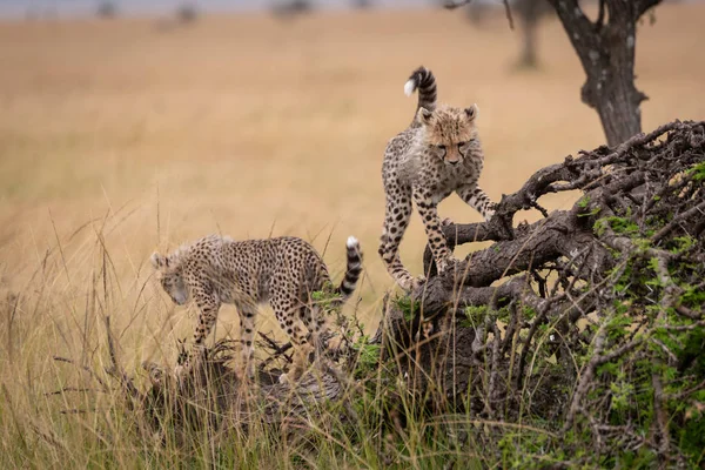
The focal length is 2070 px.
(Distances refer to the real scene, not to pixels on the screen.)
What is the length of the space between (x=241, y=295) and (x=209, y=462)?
342cm

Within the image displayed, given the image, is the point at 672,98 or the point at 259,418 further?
the point at 672,98

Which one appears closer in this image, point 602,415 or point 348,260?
point 602,415

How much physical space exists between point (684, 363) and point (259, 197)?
81.8 feet

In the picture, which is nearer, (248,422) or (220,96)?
(248,422)

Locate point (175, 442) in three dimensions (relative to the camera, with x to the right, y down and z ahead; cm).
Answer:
(-72, 85, 848)

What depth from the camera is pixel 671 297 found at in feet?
20.2

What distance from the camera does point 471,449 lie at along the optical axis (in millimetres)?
7473

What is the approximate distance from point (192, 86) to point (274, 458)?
53.5 metres

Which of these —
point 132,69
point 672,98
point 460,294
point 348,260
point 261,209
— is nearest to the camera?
point 460,294

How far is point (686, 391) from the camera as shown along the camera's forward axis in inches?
232

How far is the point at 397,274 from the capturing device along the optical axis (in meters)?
12.5

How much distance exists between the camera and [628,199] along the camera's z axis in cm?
784

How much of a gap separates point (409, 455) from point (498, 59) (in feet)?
235

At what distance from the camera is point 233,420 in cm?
830

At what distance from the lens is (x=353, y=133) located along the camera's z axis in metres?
44.5

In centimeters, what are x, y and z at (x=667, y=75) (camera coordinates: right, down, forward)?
(932, -470, 6125)

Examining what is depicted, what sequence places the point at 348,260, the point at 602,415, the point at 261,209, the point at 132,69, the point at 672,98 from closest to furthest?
the point at 602,415
the point at 348,260
the point at 261,209
the point at 672,98
the point at 132,69

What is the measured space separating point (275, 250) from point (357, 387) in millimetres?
4336

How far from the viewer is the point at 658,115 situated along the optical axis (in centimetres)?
3872

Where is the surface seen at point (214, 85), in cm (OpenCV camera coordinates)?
(-418, -454, 6278)

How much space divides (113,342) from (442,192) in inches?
128

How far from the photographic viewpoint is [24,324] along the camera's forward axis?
9664 mm
